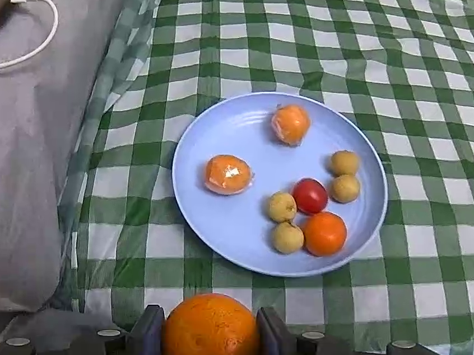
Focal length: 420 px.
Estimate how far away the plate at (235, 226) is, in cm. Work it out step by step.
Real size ~ 19.4 cm
Edge pixels: (173, 171), (387, 198)
Size in the image = sqrt((387 - 173)**2 + (198 - 171)**2) = 216 px
Depth = focal length * real size / size in the image = 420 * 19.4 / 216 = 37.7 cm
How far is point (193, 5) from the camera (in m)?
0.515
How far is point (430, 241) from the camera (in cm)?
35.8
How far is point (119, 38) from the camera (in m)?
0.438
